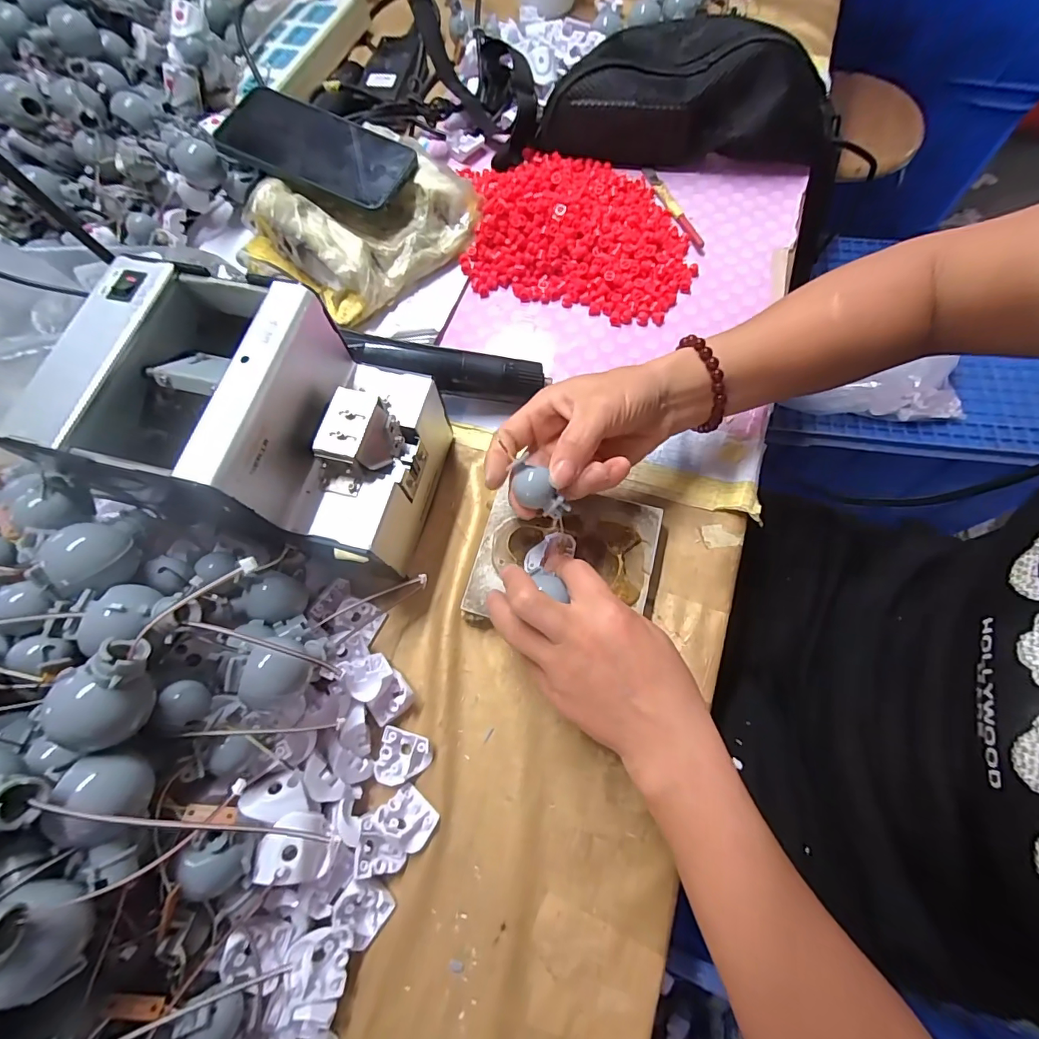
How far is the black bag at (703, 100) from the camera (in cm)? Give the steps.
Edges: (539, 118), (831, 113)
Real size parallel to the image plane ≈ 26.9 cm
Size in pixels = sqrt((831 - 539)^2 + (118 - 113)^2) = 292 px
Focal length ≈ 480 px
Depth = focal length * real size / size in pixels = 480 * 26.9 / 292 = 44.2 cm
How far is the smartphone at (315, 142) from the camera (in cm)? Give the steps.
Edges: (227, 115), (403, 187)
Real size parallel to the image plane ≈ 16.7 cm
Size in pixels = sqrt((403 - 227)^2 + (187 - 115)^2) = 190 px
Depth = focal length * real size / size in pixels = 480 * 16.7 / 190 = 42.2 cm
